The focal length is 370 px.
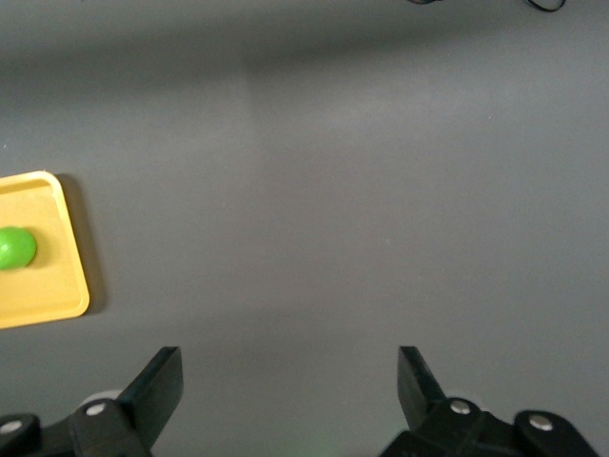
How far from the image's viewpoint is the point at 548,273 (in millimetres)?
634

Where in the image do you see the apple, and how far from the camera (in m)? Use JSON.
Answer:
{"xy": [16, 248], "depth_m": 0.630}

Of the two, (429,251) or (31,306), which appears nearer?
(429,251)

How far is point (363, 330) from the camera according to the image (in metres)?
0.667

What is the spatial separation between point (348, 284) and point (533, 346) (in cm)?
34.9

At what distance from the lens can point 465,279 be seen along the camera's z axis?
2.112ft

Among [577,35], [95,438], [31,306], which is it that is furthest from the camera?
[31,306]

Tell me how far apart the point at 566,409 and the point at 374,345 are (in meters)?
0.369

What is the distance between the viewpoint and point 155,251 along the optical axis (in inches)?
26.39

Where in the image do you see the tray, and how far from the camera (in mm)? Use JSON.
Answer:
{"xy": [52, 286], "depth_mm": 688}

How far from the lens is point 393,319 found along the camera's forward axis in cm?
66.1

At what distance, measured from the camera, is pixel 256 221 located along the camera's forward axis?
0.652 m

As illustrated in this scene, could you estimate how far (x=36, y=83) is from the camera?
2.106 feet

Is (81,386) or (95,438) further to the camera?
(81,386)

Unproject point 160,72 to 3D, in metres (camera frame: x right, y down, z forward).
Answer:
(-0.252, -0.270, 0.627)

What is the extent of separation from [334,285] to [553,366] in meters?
0.420

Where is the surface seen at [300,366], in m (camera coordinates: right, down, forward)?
(-0.013, 0.253, 0.683)

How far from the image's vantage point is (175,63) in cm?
62.4

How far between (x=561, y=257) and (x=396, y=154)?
33.7 centimetres
